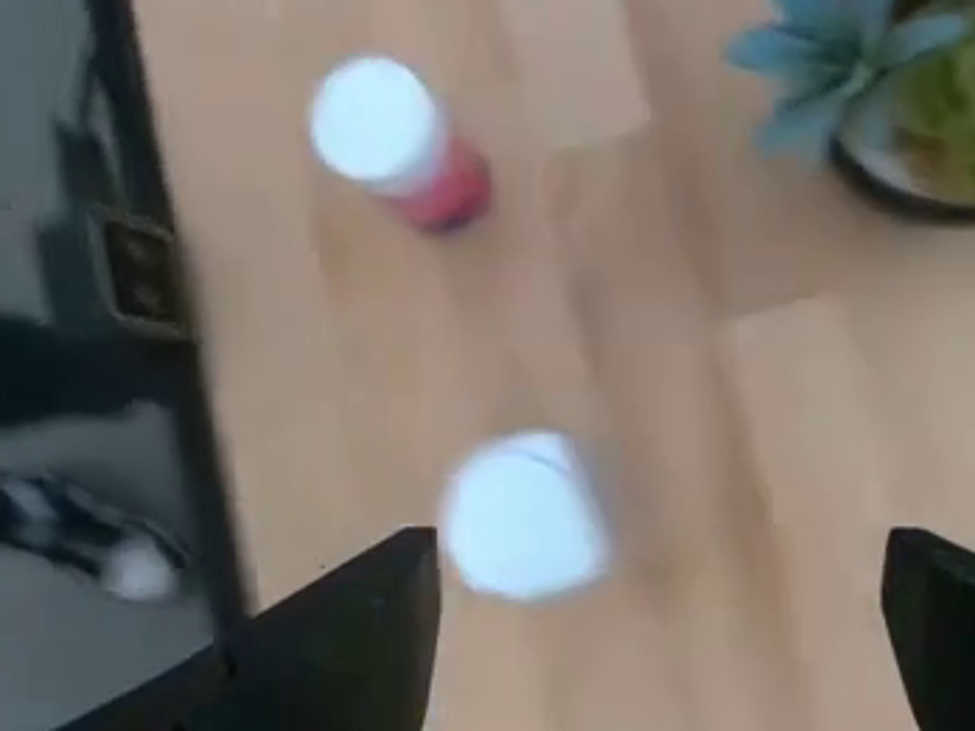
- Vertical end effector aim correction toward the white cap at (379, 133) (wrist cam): up
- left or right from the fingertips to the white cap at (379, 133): left
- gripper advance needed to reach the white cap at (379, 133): 7.6 inches
